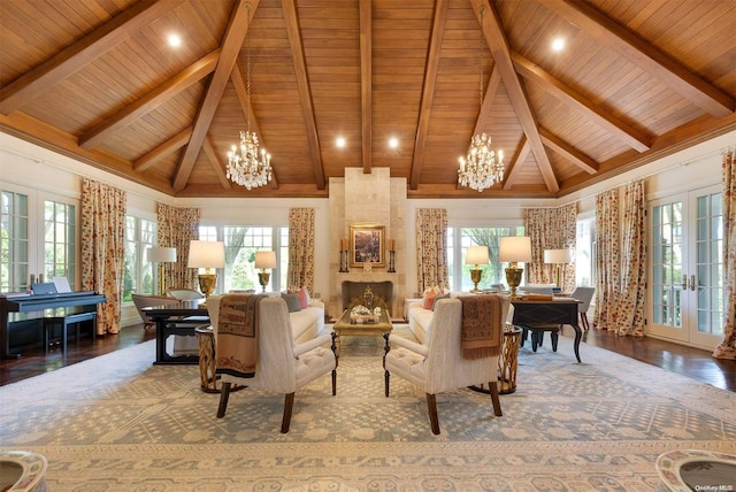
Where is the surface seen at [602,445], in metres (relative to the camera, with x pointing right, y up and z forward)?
(1.64, -1.39, 2.43)

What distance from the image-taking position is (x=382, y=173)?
27.0 ft

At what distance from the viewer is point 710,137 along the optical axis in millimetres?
4934

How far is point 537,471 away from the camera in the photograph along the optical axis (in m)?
2.14

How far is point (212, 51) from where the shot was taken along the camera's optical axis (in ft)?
19.2

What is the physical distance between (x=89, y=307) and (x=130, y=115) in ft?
10.9

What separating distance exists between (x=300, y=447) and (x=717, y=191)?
6415 millimetres

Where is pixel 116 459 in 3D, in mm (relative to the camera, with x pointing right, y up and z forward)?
(-1645, -1397, 2279)

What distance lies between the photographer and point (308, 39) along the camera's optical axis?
231 inches

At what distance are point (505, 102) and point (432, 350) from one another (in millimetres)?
6091

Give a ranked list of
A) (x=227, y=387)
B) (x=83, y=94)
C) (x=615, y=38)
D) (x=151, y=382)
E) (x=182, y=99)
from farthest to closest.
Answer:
(x=182, y=99) > (x=83, y=94) > (x=615, y=38) > (x=151, y=382) > (x=227, y=387)

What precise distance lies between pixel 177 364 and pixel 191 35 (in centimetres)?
483

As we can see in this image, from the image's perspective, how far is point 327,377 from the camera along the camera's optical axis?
3.85 meters

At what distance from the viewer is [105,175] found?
6.60 m

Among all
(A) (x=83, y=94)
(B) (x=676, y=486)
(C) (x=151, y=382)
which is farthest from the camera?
(A) (x=83, y=94)

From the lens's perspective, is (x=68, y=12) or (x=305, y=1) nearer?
(x=68, y=12)

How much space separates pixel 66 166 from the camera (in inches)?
225

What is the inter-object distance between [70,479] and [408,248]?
7438mm

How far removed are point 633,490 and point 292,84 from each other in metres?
7.03

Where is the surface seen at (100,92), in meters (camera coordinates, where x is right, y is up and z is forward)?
(-4.11, 2.36, 5.36)

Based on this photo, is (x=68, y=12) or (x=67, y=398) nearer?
(x=67, y=398)

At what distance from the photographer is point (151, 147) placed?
7215 mm

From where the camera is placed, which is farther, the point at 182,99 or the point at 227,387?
the point at 182,99
